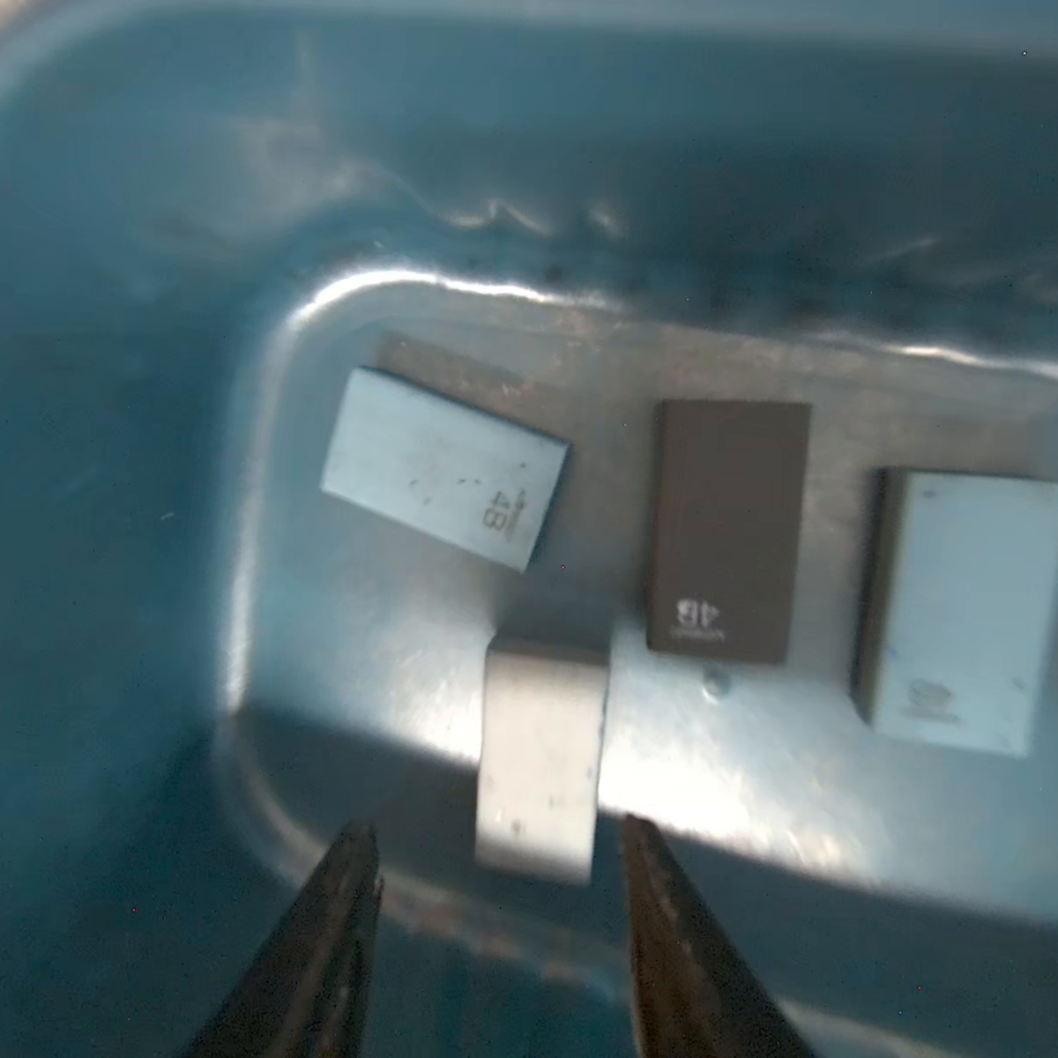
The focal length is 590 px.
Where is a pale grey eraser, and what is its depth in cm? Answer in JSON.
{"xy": [539, 760], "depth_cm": 11.9}
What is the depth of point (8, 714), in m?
0.10
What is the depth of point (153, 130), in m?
0.07
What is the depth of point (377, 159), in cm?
8.3
